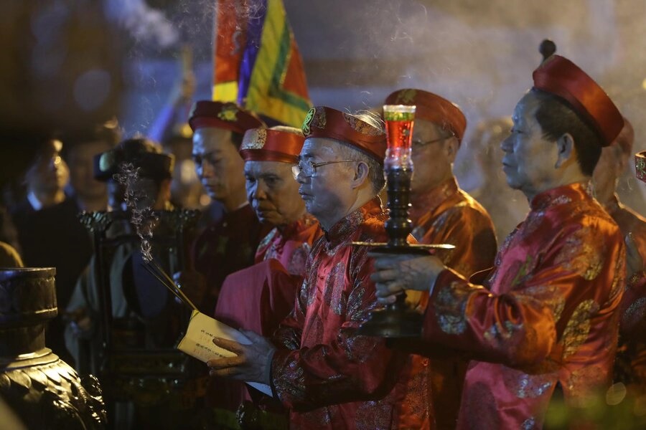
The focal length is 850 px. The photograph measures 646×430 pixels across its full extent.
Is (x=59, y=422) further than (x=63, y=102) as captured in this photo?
Yes

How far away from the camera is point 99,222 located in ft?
15.2

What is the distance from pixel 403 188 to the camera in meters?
2.38

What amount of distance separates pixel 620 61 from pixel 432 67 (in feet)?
5.21

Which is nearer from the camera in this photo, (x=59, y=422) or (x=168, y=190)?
(x=59, y=422)

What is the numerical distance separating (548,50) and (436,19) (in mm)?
3985

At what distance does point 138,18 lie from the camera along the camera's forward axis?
7.40 metres

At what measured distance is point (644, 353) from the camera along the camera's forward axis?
130 inches

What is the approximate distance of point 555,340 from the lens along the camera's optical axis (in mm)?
2562

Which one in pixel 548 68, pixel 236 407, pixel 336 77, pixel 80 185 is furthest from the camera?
pixel 336 77

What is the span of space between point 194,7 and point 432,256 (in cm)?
511

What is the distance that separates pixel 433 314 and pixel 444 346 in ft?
0.98

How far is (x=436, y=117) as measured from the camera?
4.56 m

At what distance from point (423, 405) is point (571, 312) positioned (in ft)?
2.64

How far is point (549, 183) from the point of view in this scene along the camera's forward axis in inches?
107

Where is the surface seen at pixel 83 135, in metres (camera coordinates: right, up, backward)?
(-1.90, 0.63, -6.75)

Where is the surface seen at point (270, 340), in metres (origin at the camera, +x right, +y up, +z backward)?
(-0.21, -0.49, -3.31)

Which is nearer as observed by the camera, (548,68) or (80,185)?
(548,68)

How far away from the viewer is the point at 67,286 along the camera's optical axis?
6137mm

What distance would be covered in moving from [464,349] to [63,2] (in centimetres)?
156

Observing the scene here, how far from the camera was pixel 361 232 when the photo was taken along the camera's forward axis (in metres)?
3.22

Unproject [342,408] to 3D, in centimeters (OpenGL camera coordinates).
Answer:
(7, -71, -311)

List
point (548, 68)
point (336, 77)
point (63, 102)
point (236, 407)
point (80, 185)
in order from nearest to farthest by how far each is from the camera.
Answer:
point (63, 102)
point (548, 68)
point (236, 407)
point (80, 185)
point (336, 77)
